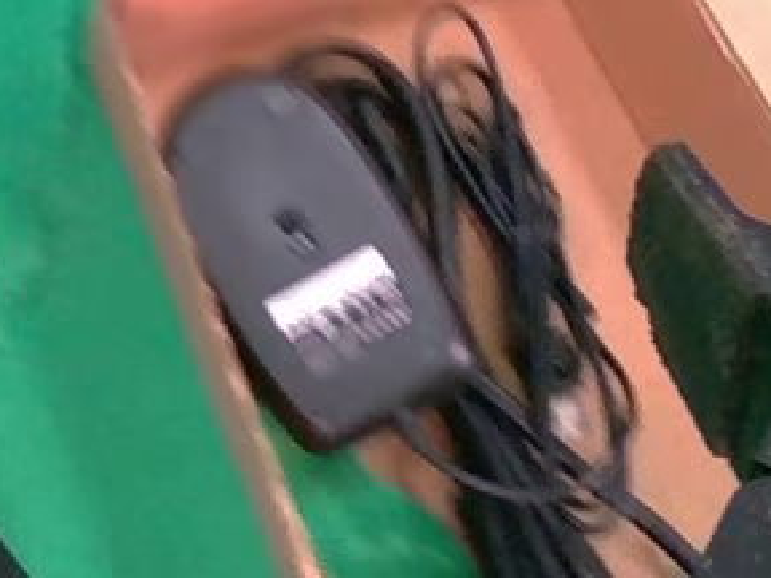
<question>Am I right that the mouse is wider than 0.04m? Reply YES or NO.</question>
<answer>YES</answer>
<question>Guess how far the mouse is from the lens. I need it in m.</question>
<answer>Measured from the camera, the mouse is 0.323m away.</answer>
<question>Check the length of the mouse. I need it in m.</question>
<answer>The longest visible dimension of the mouse is 0.106m.</answer>
